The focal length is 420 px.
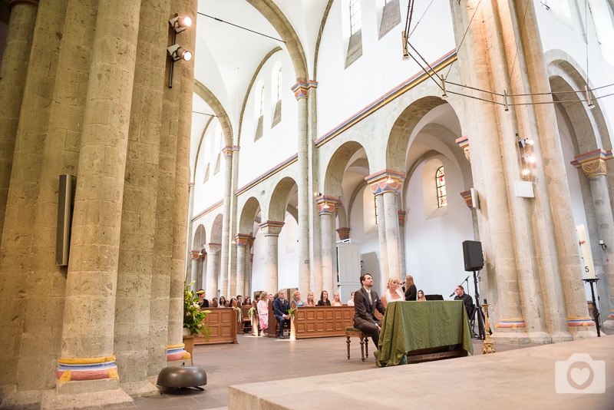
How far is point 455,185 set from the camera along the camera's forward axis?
52.1ft

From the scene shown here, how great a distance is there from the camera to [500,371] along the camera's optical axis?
2.98 m

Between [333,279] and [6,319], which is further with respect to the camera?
[333,279]

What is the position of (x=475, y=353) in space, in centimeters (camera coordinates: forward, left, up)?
(698, -279, -246)

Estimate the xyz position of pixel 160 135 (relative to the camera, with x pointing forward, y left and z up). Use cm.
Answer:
(511, 177, 84)

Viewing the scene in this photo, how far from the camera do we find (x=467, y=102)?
951cm

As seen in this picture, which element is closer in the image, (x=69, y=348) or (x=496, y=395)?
(x=496, y=395)

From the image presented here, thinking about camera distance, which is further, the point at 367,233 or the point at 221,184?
the point at 221,184

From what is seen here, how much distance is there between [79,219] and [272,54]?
55.9 ft

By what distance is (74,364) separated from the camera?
12.3ft

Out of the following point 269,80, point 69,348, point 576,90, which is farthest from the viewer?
point 269,80

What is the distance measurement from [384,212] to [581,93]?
257 inches

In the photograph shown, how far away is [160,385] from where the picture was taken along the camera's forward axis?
4.34 m

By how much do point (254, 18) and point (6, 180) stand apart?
1520 centimetres

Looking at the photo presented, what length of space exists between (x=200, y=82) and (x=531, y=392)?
21488 mm

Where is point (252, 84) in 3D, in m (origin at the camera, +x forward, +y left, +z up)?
(21.17, 2.76, 6.04)

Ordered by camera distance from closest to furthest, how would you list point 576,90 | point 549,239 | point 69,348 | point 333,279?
1. point 69,348
2. point 549,239
3. point 576,90
4. point 333,279

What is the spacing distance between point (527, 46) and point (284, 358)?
26.7 feet

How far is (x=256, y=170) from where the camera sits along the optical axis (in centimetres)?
2006

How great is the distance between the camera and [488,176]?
28.6ft

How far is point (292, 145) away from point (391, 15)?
20.6ft

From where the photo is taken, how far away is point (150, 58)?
504 cm

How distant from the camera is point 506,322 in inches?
316
